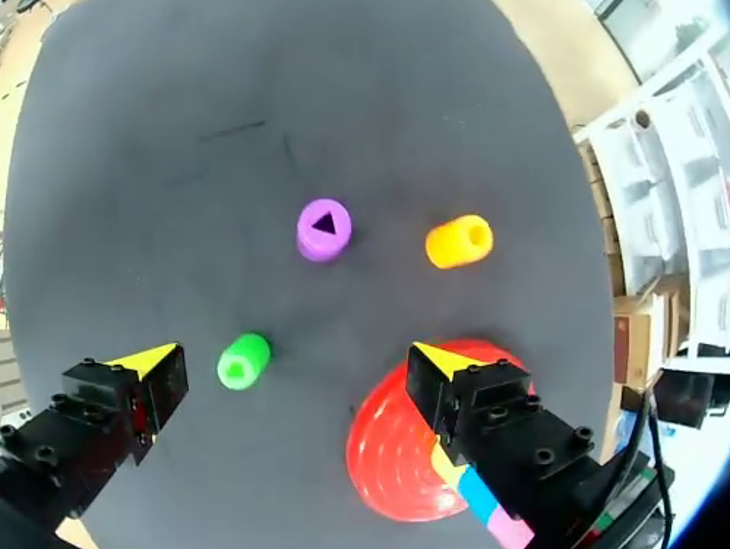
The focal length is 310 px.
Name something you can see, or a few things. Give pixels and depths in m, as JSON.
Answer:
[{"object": "counter", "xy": [224, 75], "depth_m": 0.216}]

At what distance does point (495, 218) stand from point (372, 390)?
0.561 feet

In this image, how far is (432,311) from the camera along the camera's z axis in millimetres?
236

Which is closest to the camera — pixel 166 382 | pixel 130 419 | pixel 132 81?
pixel 130 419

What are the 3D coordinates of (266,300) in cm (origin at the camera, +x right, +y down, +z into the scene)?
(-7.0, 2.0, 21.7)

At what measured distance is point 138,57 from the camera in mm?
199

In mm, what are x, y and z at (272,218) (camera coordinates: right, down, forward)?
(-68, -41, 219)

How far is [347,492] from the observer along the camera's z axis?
0.729 ft

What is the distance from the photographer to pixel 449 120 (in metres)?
0.246

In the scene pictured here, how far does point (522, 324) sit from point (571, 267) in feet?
0.271

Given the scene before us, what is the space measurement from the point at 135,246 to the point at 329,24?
281mm

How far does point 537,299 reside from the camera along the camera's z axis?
0.253 meters

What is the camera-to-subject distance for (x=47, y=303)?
179mm

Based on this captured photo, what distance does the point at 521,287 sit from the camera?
25.0 centimetres

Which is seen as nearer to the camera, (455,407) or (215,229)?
(455,407)

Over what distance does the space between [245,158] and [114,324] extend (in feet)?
0.590

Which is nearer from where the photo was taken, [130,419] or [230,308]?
[130,419]

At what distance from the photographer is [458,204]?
24.3 cm
